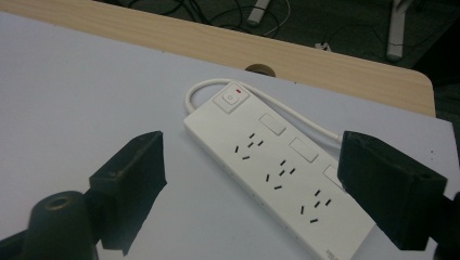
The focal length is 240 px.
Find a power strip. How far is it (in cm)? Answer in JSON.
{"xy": [281, 167], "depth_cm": 24.3}
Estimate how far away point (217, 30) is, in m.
0.407
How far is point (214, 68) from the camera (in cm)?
33.7
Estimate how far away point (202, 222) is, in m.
0.243
